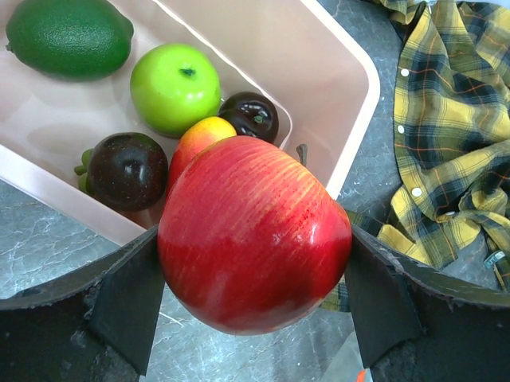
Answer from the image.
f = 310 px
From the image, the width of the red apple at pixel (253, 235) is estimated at 6.9 cm.
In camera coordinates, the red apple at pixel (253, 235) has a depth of 9.9 cm.
